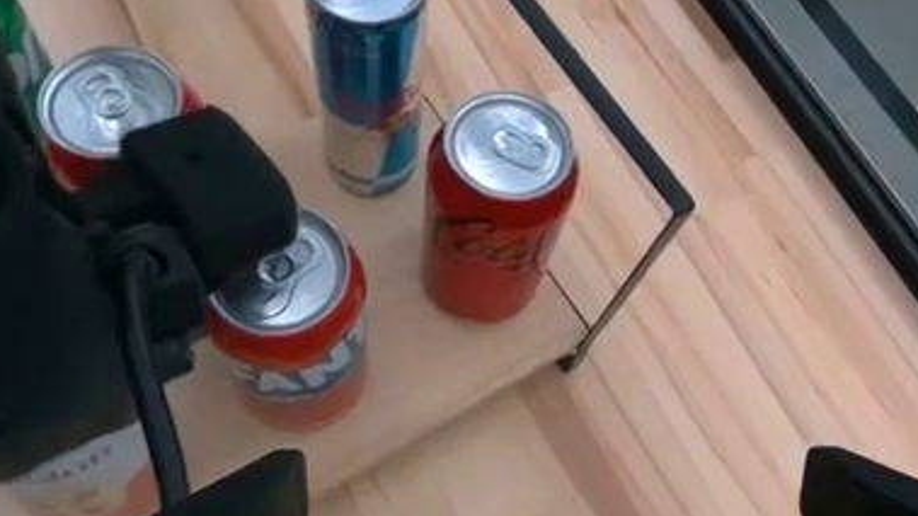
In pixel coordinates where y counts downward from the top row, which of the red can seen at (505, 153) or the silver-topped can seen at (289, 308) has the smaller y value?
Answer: The red can
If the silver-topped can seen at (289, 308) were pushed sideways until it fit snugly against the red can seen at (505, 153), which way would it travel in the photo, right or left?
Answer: Right
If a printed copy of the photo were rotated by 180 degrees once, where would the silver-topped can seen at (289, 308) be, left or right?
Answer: Right
